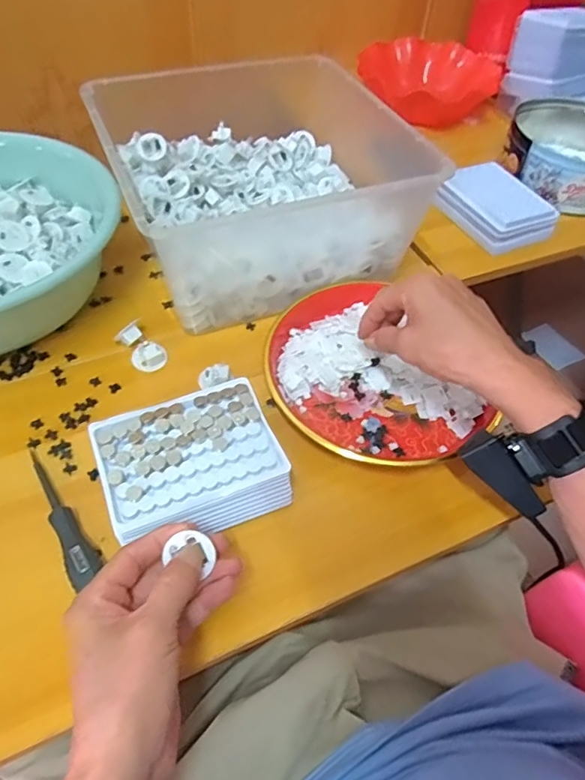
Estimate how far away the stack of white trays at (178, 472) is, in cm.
41.9
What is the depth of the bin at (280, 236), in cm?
59.9
